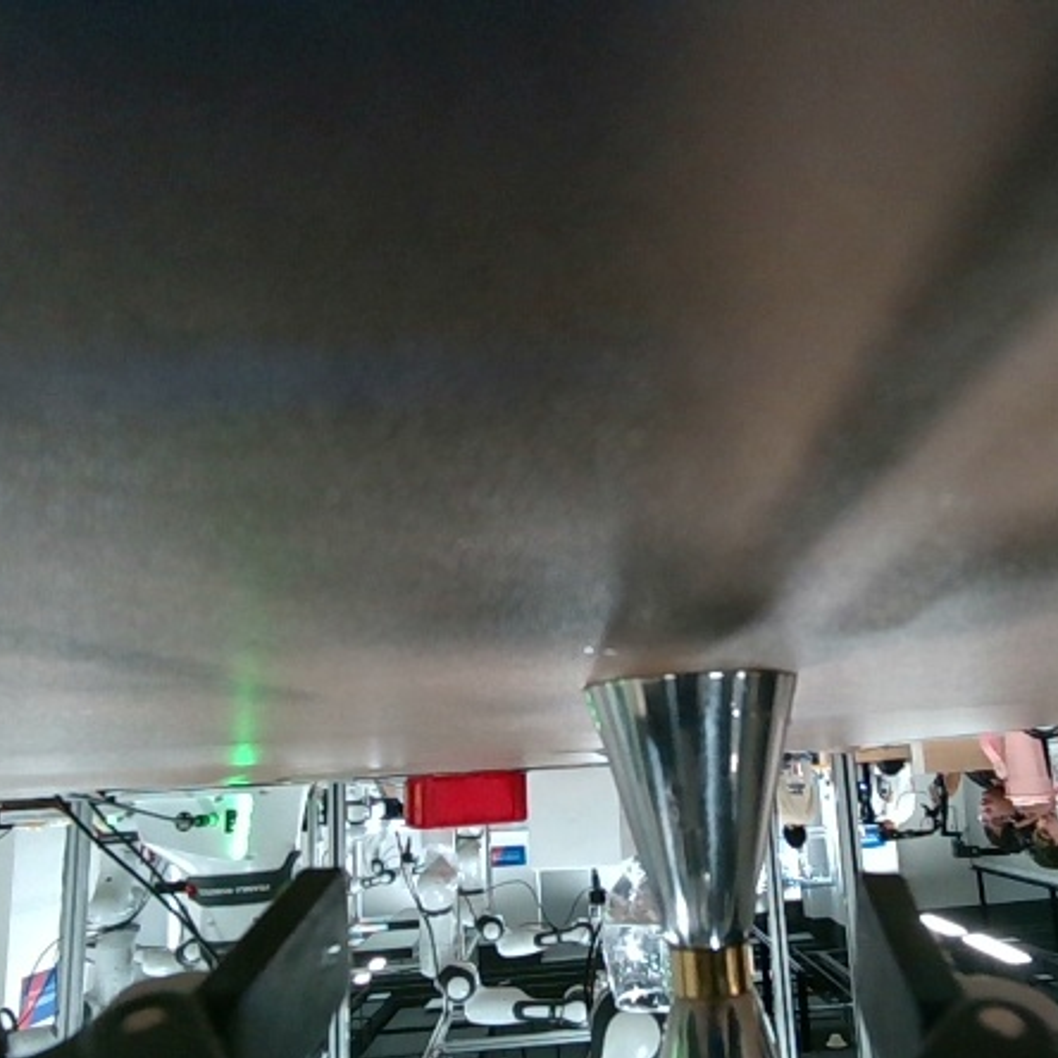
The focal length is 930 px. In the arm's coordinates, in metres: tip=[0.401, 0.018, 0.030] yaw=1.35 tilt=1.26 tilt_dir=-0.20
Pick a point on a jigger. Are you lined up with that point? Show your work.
Jigger: at (692, 739)
Where the gripper would land if lowered vertically: (583, 710)
Error right in the image ~ 0.020 m
Error up in the image ~ 0.008 m, ignoring height (the point only appears below the landing spot because of the viewpoint)
Image right, in the arm's axes = (cos(yaw), sin(yaw)) = (cos(1.35), sin(1.35)) = (0.219, 0.976)
Image up, in the arm's axes = (-sin(yaw), cos(yaw)) = (-0.976, 0.219)
Move = error right * image right + error up * image up = 0.020 * (0.219, 0.976) + 0.008 * (-0.976, 0.219) = (-0.003, 0.021) m
New position = tip + move = (0.401, 0.018) + (-0.003, 0.021) = (0.398, 0.039) m
Distance to move = sqrt((-0.003)**2 + 0.021**2) = 0.021 m
Lined up (within 0.02 m)? 0.021 >= 0.02, so no
